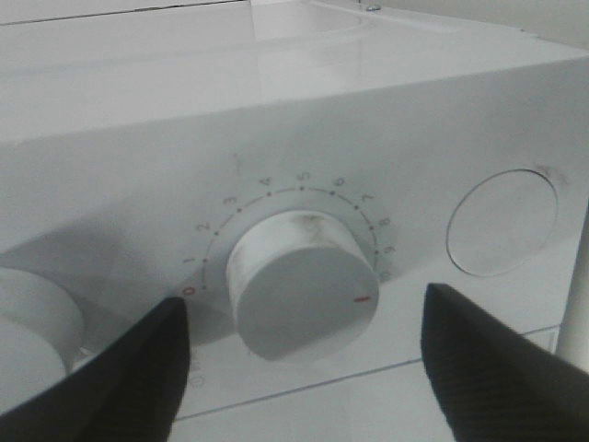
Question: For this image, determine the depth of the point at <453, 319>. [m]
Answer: 0.097 metres.

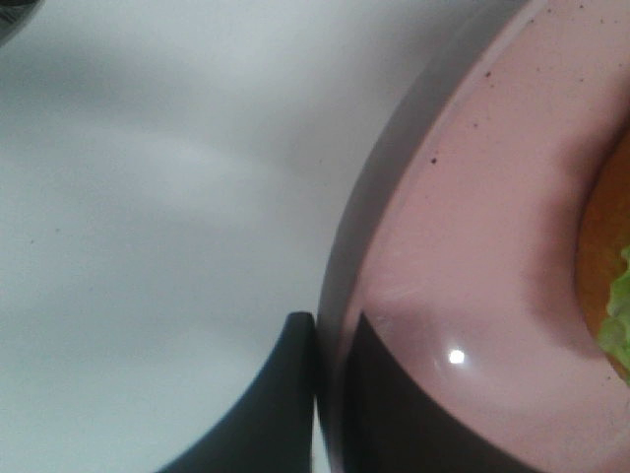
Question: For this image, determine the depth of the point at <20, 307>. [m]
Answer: 0.170 metres.

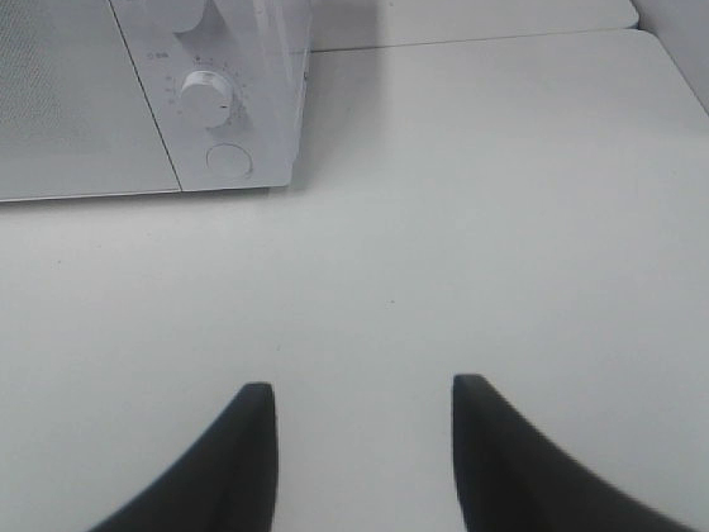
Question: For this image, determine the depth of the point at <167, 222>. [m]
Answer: 0.530 metres.

